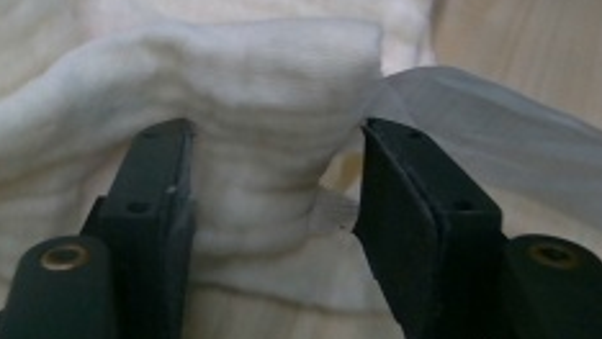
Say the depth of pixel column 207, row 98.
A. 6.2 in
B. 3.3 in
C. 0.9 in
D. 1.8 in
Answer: B
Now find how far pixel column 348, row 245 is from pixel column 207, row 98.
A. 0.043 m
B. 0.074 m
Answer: A
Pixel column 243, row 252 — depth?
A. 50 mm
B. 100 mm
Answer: B
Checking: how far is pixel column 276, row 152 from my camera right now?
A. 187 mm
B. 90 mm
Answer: B
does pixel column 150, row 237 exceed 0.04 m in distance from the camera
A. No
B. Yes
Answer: B
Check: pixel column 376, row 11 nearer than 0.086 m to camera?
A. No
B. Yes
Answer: A
